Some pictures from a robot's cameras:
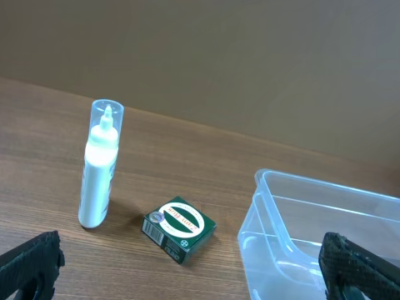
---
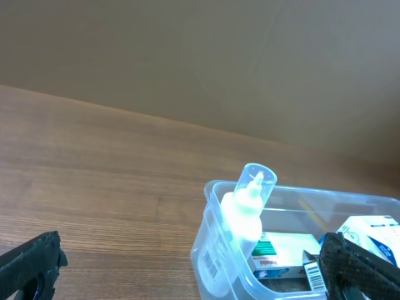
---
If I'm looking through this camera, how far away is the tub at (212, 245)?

25.8 cm.

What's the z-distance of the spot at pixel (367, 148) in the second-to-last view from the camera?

70.2 cm.

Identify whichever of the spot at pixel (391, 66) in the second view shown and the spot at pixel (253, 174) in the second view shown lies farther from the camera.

The spot at pixel (391, 66) in the second view shown.

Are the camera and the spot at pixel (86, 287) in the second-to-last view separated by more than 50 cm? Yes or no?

No.

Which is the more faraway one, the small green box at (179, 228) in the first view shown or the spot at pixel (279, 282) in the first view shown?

The small green box at (179, 228) in the first view shown.

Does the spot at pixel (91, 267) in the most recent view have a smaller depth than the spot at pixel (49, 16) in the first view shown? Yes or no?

Yes.

